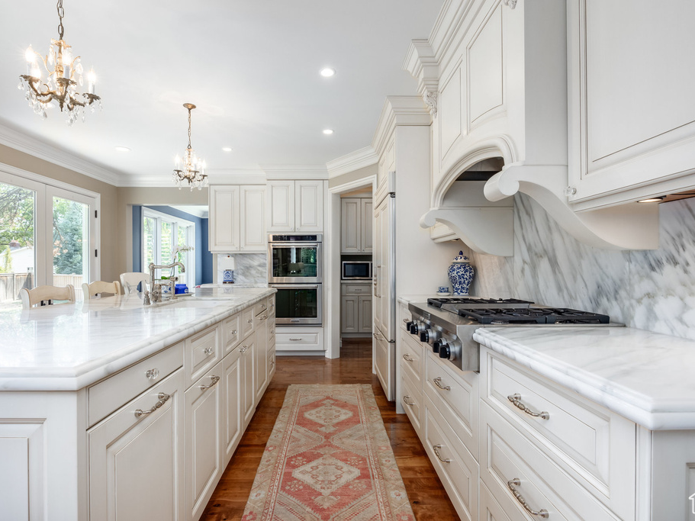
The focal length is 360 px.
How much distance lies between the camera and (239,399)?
7.13ft

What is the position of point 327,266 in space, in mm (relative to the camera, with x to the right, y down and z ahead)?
(-270, 79, 4778)

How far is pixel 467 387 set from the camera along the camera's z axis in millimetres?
1486

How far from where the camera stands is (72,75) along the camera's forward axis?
68.0 inches

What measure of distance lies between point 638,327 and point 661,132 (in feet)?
2.49

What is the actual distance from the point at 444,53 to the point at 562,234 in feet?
4.08

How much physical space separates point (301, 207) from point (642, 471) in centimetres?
453

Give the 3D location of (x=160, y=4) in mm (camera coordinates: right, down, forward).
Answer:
(-957, -1305, 1809)

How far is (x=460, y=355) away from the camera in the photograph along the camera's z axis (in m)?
1.40

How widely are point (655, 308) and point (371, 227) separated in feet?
15.3

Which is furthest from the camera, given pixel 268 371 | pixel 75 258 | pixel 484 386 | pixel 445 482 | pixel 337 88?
pixel 75 258

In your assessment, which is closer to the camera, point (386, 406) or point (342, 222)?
point (386, 406)

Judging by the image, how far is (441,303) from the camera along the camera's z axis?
6.82ft

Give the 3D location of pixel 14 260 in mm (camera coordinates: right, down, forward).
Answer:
(-3572, -1, 3732)

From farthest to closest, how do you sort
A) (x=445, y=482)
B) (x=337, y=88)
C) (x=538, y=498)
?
(x=337, y=88) > (x=445, y=482) > (x=538, y=498)

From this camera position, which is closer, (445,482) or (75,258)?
(445,482)

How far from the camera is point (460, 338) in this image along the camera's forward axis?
1393 millimetres

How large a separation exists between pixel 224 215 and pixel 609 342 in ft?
16.1

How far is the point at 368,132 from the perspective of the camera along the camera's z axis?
3.75 meters

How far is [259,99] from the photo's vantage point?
2.93 meters

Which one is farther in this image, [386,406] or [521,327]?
[386,406]

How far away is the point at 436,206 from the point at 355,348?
346cm

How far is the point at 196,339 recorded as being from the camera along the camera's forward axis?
1484mm
